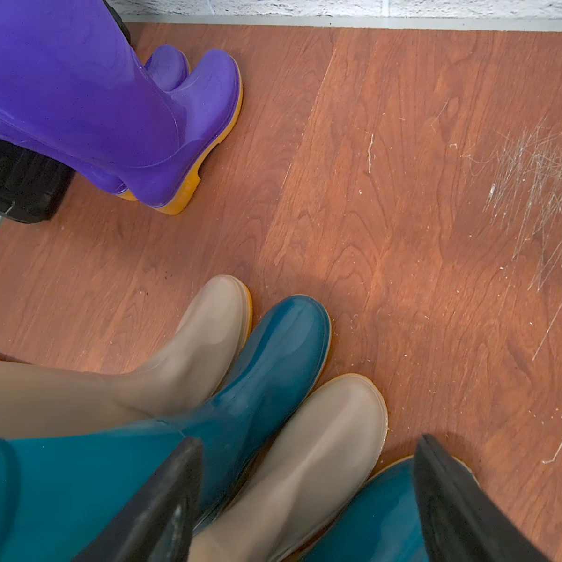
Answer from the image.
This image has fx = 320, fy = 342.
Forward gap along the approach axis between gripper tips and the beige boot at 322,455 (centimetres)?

11.5 cm

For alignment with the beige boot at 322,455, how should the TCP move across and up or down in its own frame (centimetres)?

right 1.1 cm, then down 16.1 cm

